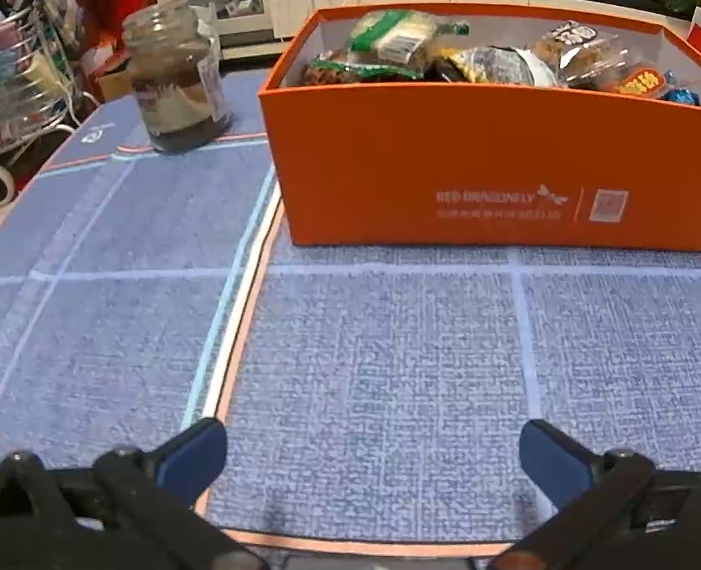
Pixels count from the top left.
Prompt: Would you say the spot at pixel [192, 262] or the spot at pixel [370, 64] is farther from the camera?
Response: spot at pixel [192, 262]

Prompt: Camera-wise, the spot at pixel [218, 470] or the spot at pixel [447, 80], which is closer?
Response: spot at pixel [218, 470]

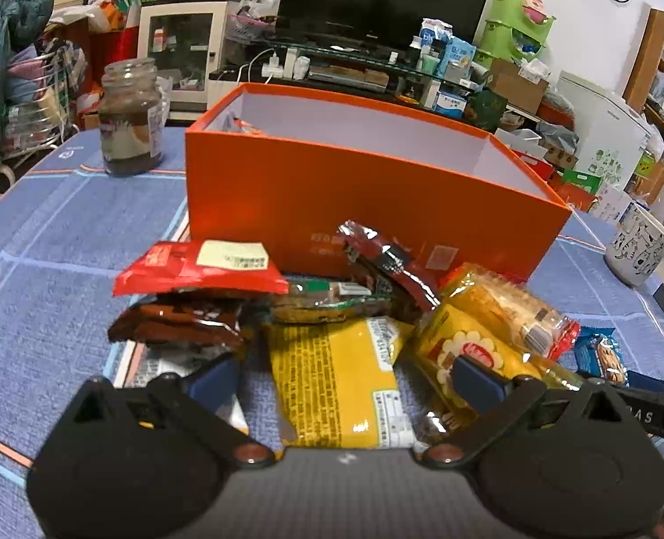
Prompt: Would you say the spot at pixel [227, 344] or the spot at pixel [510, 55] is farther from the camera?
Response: spot at pixel [510, 55]

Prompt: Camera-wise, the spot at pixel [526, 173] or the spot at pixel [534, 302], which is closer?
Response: spot at pixel [534, 302]

